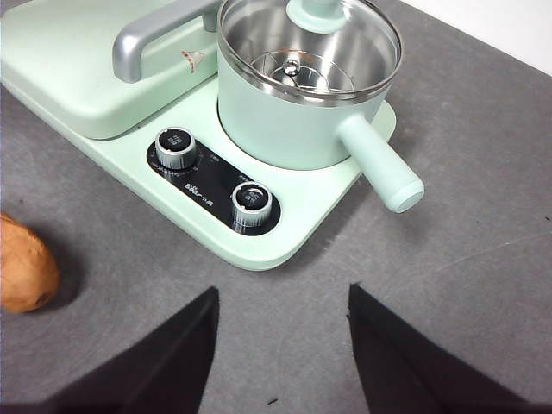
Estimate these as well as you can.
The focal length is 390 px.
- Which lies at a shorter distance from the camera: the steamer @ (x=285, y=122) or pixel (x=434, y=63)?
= steamer @ (x=285, y=122)
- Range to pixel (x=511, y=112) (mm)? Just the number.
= 547
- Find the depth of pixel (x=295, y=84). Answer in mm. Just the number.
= 379
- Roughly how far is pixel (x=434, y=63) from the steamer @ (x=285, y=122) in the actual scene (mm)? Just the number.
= 381
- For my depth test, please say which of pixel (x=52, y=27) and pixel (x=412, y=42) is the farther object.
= pixel (x=412, y=42)
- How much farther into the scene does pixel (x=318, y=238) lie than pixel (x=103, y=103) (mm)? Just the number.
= 63
